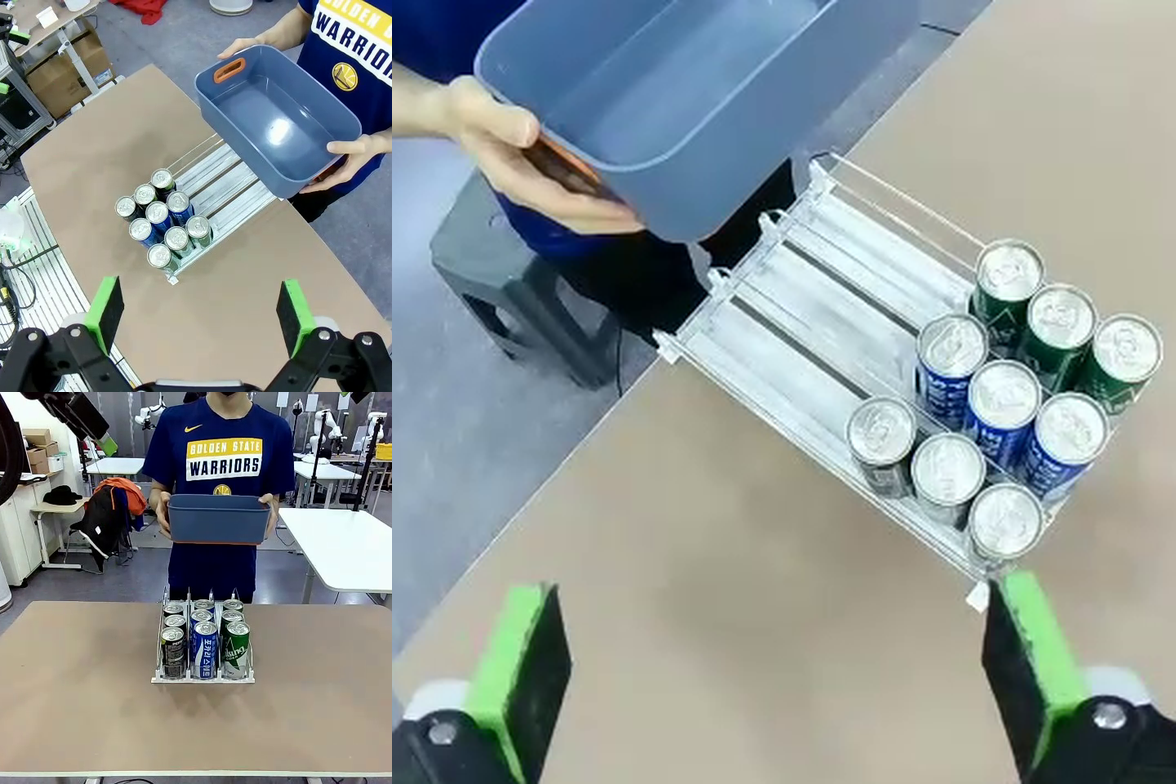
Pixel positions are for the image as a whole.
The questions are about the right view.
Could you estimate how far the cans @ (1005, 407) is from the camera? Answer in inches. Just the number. 21
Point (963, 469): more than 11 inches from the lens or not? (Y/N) Y
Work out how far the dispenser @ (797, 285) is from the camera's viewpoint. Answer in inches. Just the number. 29
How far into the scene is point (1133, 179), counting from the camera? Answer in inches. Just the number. 29
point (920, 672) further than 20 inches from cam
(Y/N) Y
